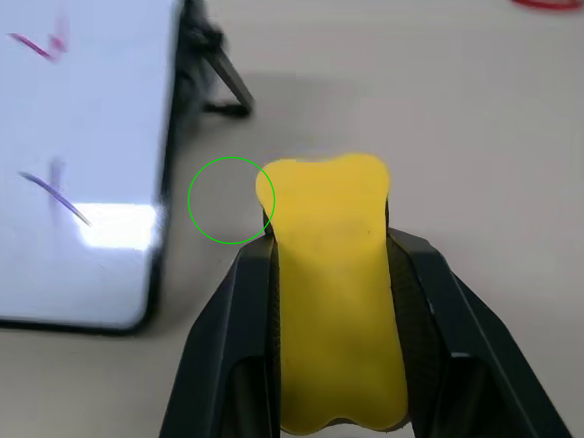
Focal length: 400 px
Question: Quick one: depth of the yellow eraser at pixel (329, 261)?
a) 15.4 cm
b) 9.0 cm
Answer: b)

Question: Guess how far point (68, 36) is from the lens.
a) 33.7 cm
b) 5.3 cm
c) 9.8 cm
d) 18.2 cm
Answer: d)

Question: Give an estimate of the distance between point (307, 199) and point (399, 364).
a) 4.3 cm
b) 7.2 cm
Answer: a)

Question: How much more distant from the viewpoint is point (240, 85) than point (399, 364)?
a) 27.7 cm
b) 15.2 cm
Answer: b)

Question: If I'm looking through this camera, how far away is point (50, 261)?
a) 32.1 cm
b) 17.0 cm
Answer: b)

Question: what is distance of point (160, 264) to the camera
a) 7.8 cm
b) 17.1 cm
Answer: b)

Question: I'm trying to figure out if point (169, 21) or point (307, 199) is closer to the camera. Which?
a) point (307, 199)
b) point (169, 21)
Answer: a)

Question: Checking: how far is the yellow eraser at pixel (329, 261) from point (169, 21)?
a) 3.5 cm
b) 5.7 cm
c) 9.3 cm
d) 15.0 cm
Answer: d)

